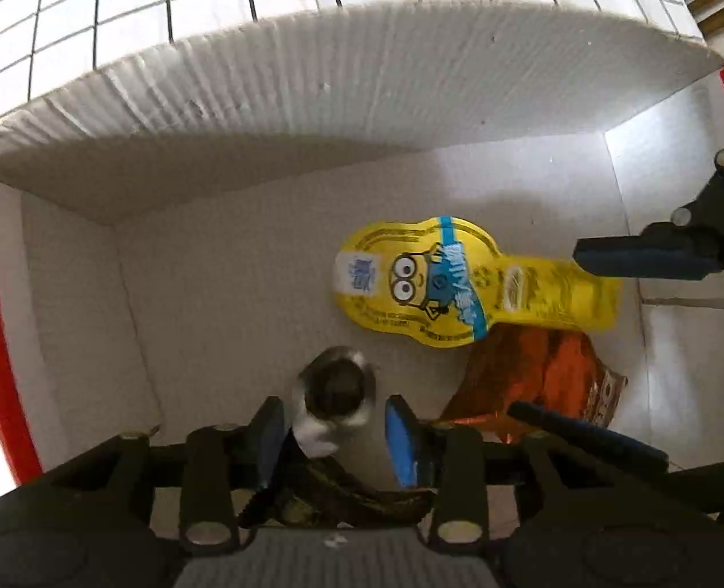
- So how far away from us is the white cardboard box near <282, 95> in this picture?
- 11.8 cm
- Tell me which of point <213, 476> and the yellow Minion pouch near <454, 281> sits nearer to the lens.
- point <213, 476>
- Which is the closer of the two, point <215, 89> or point <150, 555>?
- point <150, 555>
- What distance is there between the yellow Minion pouch near <454, 281> and the white cardboard box near <282, 95>?
- 9.7 cm
- Say how far point <382, 34> is from point <215, 89>.
- 4.8 cm
